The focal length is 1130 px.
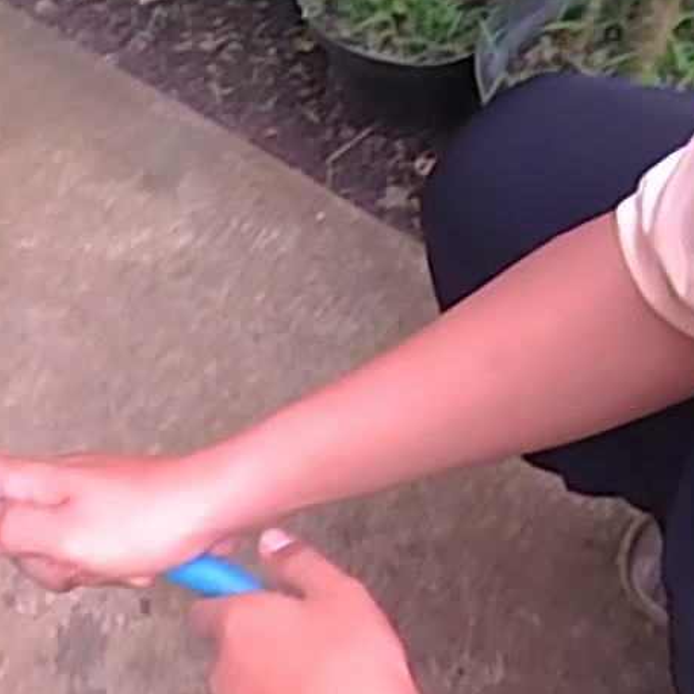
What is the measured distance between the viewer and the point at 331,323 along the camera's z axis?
3.064 feet

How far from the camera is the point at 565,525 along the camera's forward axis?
0.87 meters

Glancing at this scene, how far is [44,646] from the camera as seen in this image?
0.81 m

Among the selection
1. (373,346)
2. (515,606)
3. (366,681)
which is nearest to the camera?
(366,681)

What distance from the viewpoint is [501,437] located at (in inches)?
20.00

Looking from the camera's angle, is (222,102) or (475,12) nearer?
(475,12)

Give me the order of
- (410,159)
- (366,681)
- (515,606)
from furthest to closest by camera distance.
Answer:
(410,159), (515,606), (366,681)

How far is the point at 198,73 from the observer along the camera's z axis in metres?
1.13

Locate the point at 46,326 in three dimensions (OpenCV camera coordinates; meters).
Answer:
(-0.247, -0.017, 0.919)

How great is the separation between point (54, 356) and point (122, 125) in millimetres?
242

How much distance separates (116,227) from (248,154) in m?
0.14

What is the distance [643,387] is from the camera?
1.645ft

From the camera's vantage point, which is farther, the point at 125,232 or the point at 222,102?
the point at 222,102

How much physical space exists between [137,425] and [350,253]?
237mm

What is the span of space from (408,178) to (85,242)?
31.9 centimetres

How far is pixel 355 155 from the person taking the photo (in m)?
1.09

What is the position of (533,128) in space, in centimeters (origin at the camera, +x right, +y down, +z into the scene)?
(9.7, -11.4, 59.3)

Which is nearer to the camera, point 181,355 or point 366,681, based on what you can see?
point 366,681

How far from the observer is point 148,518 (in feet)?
1.64

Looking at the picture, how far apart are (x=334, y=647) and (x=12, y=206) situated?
624mm

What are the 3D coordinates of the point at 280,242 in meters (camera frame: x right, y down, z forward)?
(-0.057, -0.090, 0.972)

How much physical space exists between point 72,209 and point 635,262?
0.61 meters

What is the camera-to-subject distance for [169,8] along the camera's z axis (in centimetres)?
116.9
